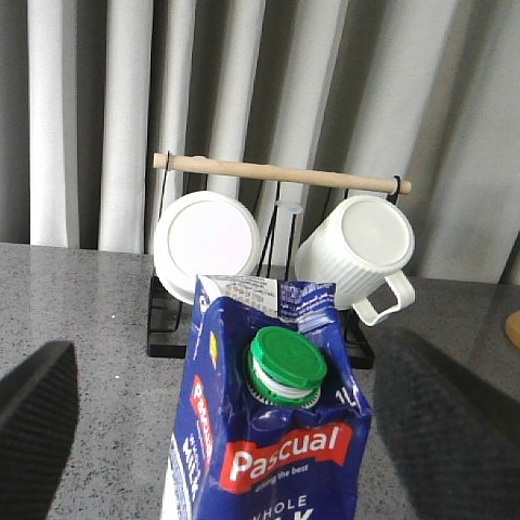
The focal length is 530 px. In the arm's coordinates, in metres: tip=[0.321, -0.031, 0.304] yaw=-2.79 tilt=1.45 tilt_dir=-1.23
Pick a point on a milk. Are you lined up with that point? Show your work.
Milk: at (274, 434)
Going straight down, the gripper lands: below the picture
Gap right in the picture ~ 0.027 m
Gap up in the picture ~ 0.050 m
Picture right, in the arm's axes = (cos(yaw), sin(yaw)) = (cos(-2.79), sin(-2.79)) = (-0.939, -0.344)
Picture up, in the arm's axes = (-sin(yaw), cos(yaw)) = (0.344, -0.939)
Move = gap right * picture right + gap up * picture up = 0.027 * (-0.939, -0.344) + 0.050 * (0.344, -0.939) = (-0.008, -0.056) m
Goal = tip + move = (0.321, -0.031) + (-0.008, -0.056) = (0.313, -0.087) m
Length of the move = sqrt((-0.008)**2 + (-0.056)**2) = 0.057 m
Lined up (within 0.02 m)? 0.057 >= 0.02, so no
